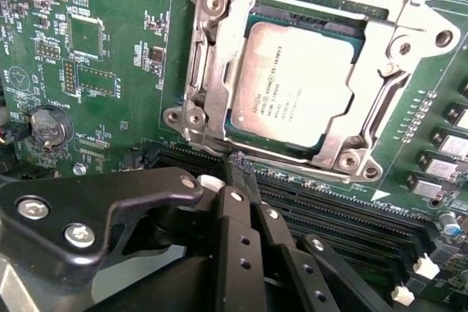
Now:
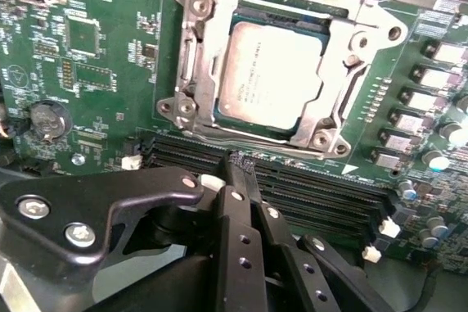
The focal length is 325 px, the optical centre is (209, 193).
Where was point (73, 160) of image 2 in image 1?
[74, 170]
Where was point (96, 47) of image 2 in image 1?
[100, 48]
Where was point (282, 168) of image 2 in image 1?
[301, 190]
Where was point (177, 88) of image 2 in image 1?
[185, 96]
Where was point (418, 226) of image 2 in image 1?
[460, 265]
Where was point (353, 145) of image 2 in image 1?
[385, 168]
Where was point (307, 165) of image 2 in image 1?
[330, 188]
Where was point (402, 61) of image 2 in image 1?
[451, 71]
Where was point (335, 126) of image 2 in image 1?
[365, 146]
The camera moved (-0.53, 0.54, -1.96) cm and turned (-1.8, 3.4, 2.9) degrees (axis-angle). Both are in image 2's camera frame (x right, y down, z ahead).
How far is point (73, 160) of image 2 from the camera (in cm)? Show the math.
Match in image 1: (74, 170)
Lens distortion: small
With the camera's turn undone = (74, 170) rotated by (1.8, -3.4, -2.9) degrees = (49, 167)
Disparity in x = 49 - 73 = -24 px
Pixels from centre = 49 - 209 = -160 px
Depth = (focal length * move right - pixels from centre * move ahead) / disparity = (325 * (-0.53) - (-160) * (-1.96)) / (-24) = (-172.25 - 313.6) / (-24) = -485.85 / (-24) = 20.2 cm
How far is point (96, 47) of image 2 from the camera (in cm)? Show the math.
Match in image 1: (100, 48)
Lens distortion: small
With the camera's turn undone = (100, 48) rotated by (1.8, -3.4, -2.9) degrees = (68, 39)
Disparity in x = 68 - 96 = -28 px
Pixels from centre = 68 - 209 = -141 px
Depth = (focal length * move right - pixels from centre * move ahead) / disparity = (325 * (-0.53) - (-141) * (-1.96)) / (-28) = (-172.25 - 276.36) / (-28) = -448.61 / (-28) = 16.0 cm
